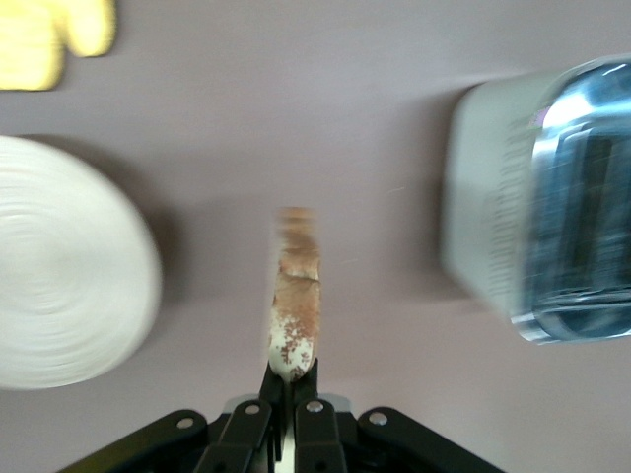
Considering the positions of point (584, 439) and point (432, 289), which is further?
point (584, 439)

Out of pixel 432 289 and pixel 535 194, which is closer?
pixel 535 194

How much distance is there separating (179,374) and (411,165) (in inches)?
16.78

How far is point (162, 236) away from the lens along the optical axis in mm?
476

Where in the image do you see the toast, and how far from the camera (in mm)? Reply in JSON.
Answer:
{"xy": [295, 296], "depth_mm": 159}

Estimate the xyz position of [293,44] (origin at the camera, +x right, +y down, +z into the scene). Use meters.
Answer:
(-0.028, -0.216, 0.424)

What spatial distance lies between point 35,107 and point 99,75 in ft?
0.27

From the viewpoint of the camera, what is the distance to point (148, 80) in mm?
422

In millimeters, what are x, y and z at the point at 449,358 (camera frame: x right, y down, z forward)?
(196, 179, 567)

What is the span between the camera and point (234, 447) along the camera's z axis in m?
0.09

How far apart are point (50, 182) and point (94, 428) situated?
36.3cm

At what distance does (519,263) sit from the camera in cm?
34.3

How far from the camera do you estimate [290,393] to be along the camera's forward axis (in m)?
0.14

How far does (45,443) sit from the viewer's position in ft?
1.80

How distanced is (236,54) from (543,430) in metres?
0.73

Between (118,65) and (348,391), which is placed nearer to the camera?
(118,65)

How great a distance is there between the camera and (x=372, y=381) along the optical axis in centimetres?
56.7

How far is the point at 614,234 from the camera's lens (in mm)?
339
